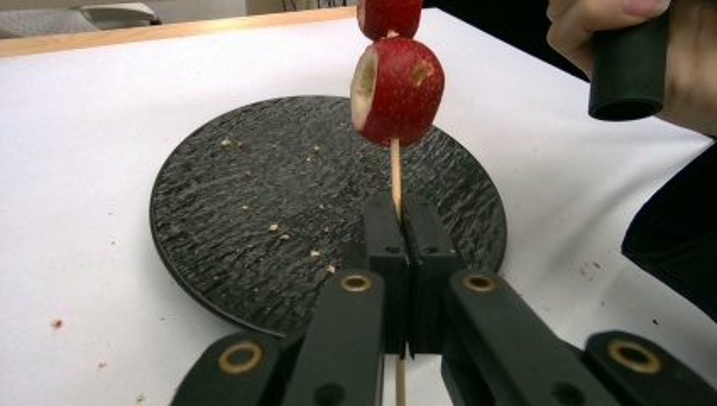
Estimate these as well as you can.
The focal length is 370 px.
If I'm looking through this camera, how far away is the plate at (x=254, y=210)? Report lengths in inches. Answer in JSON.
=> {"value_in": 8.5}
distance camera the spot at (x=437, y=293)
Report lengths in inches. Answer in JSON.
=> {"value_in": 3.1}
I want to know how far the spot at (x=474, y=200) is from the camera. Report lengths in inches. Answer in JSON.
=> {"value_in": 9.3}
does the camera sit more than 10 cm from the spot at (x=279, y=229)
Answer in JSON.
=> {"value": true}
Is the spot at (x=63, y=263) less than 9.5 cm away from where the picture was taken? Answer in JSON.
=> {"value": false}
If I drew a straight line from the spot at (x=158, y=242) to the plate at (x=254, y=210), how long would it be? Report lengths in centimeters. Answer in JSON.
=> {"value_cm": 5.5}
